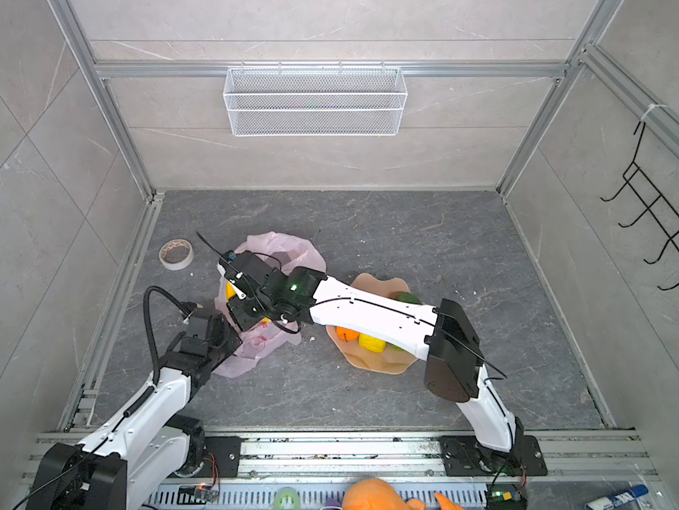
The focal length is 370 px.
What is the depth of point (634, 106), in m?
0.75
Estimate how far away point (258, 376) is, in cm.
85.8
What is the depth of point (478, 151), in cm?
115.6
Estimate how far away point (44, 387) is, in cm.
78.1
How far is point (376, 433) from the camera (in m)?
0.79
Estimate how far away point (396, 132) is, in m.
0.96
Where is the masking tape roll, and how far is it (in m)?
(168, 243), 1.073 m
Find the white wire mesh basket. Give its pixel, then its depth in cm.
(263, 106), 89.8 cm
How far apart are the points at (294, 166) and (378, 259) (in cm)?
39.7
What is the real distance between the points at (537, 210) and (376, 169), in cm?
49.4
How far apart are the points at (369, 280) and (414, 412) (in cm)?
31.2
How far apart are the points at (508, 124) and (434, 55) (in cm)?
34.1
